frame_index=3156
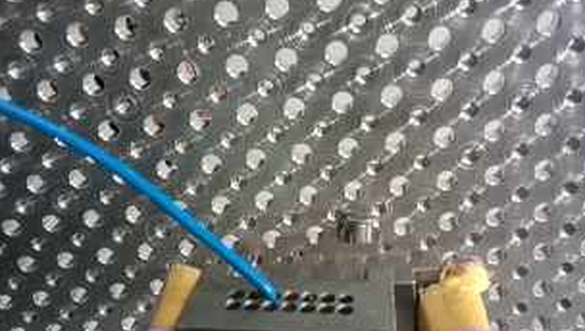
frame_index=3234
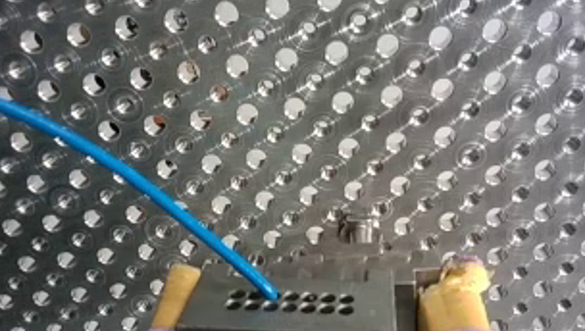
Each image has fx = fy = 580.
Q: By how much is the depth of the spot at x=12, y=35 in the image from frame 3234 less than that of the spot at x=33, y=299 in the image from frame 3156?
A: 5.0 centimeters.
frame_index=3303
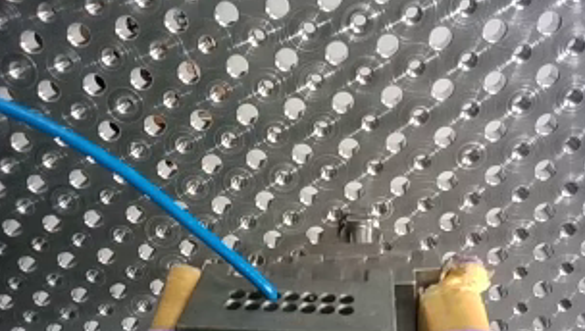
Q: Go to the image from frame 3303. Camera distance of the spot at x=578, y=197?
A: Approx. 25.0 centimeters.
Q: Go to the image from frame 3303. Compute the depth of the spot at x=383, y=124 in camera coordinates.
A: Approx. 24.3 centimeters.
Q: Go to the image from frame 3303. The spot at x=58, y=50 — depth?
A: Approx. 24.2 centimeters.
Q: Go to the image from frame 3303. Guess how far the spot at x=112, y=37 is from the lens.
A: Approx. 23.8 centimeters.
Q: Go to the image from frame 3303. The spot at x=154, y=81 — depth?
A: Approx. 24.4 centimeters.
